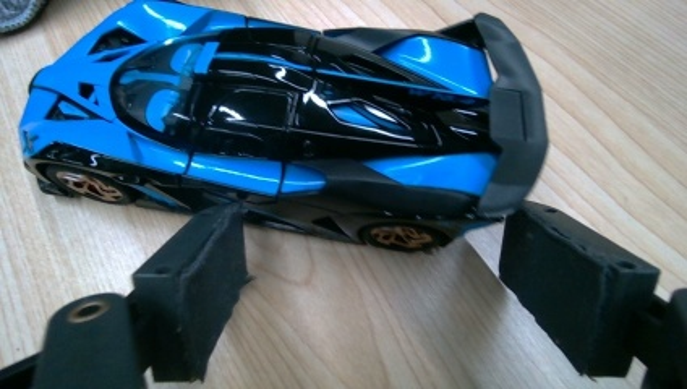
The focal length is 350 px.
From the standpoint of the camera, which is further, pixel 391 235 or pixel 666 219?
pixel 666 219

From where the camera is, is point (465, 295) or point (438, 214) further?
point (465, 295)

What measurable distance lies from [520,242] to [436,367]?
4.1 cm

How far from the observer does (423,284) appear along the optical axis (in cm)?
10.4

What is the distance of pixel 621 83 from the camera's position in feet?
0.469

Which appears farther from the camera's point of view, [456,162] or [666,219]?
[666,219]

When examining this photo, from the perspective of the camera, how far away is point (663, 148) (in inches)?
5.09

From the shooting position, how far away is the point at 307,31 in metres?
0.090

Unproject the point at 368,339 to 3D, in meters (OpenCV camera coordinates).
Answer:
(0.007, 0.040, 0.097)

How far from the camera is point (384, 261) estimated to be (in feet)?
0.350

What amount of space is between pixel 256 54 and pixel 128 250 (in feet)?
0.227

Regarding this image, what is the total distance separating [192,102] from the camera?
0.278 feet

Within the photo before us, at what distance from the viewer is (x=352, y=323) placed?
9.9cm

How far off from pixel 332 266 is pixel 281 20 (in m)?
0.109

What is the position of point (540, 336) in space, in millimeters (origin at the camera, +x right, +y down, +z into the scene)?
(56, 40, 99)

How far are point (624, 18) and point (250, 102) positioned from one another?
0.180 meters

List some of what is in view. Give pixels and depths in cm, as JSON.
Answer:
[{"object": "car", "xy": [284, 122], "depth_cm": 8.0}]

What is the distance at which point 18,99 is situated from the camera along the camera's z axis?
0.416 feet
